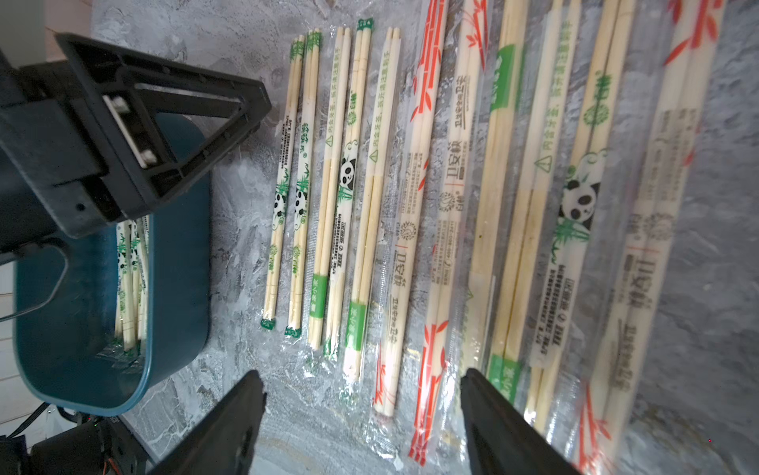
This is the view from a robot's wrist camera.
Q1. I wonder which is closer to the gripper fingertips, the panda at (578, 202) or the shallow dark teal plastic tray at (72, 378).
A: the panda
B: the shallow dark teal plastic tray
A1. A

